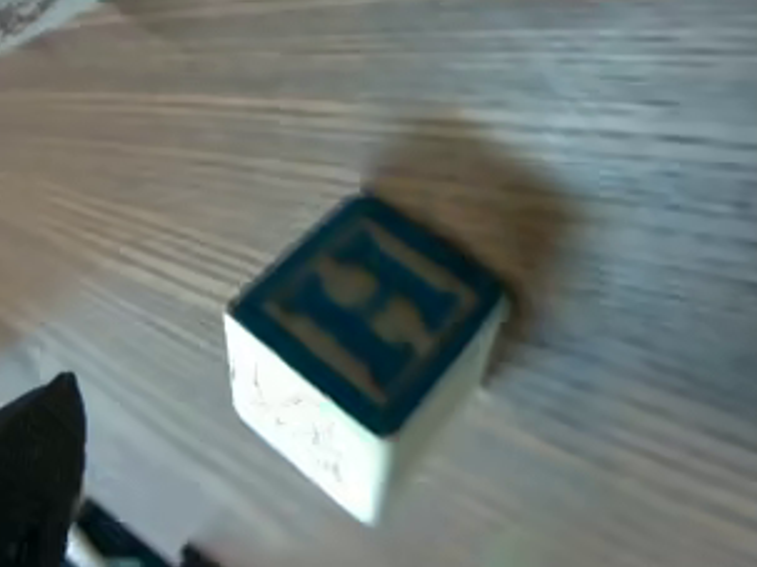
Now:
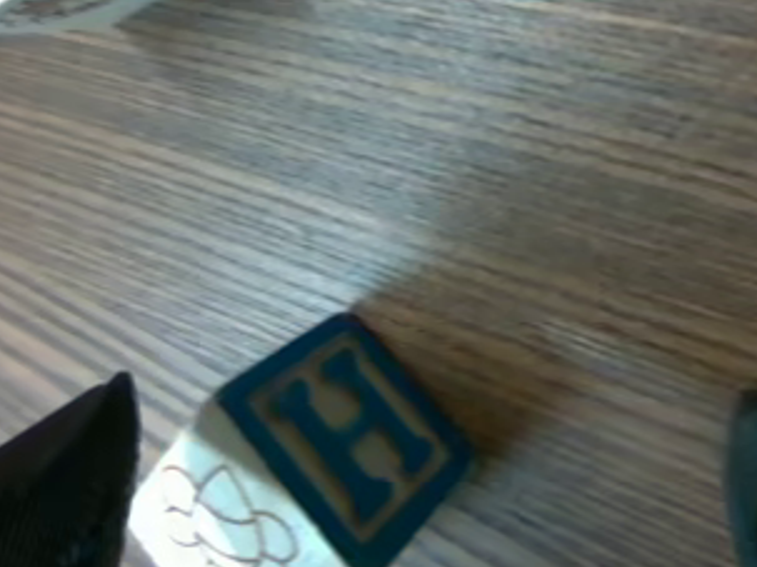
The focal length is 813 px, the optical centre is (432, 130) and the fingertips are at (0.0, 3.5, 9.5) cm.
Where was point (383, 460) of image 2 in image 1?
[405, 323]
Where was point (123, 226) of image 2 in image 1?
[192, 166]
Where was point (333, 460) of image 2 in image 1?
[349, 338]
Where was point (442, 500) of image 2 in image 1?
[466, 345]
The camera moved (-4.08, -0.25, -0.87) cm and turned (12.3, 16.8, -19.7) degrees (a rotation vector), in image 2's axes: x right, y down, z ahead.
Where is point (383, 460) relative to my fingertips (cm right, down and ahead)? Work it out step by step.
Match in image 1: (405, 323)
Lens distortion: small
With the camera's turn undone = (405, 323) rotated by (-12.3, -16.8, 19.7) degrees = (40, 470)
Parallax in x = 40 - 383 = -343 px
Pixels from centre = 40 - 432 = -392 px
Depth = (focal length * move right - pixels from centre * move ahead) / parallax = (813 * (-4.08) - (-392) * (-0.87)) / (-343) = (-3317.04 - 341.04) / (-343) = -3658.08 / (-343) = 10.7 cm
Right of the camera = (x - centre x) * depth / focal length = (383 - 432) * 10.7 / 813 = -0.6 cm
Down from the camera = (y - centre y) * depth / focal length = (460 - 130) * 10.7 / 813 = 4.3 cm
Offset = (right, down, depth) - fingertips = (-0.6, 4.3, 10.7) - (0.0, 3.5, 9.5) = (-0.6, 0.8, 1.2) cm
Between the fingers? maybe
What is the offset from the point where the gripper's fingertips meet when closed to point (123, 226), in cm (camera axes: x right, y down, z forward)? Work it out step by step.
Match in image 1: (192, 166)
Lens distortion: small
With the camera's turn undone = (192, 166) rotated by (-12.3, -16.8, 19.7) degrees = (-137, 217)
Parallax in x = -137 - 123 = -260 px
Pixels from centre = -137 - 432 = -569 px
Depth = (focal length * move right - pixels from centre * move ahead) / parallax = (813 * (-4.08) - (-569) * (-0.87)) / (-260) = (-3317.04 - 495.03) / (-260) = -3812.07 / (-260) = 14.7 cm
Right of the camera = (x - centre x) * depth / focal length = (123 - 432) * 14.7 / 813 = -5.6 cm
Down from the camera = (y - centre y) * depth / focal length = (226 - 130) * 14.7 / 813 = 1.7 cm
Offset = (right, down, depth) - fingertips = (-5.6, 1.7, 14.7) - (0.0, 3.5, 9.5) = (-5.6, -1.8, 5.2) cm
Between the fingers? no
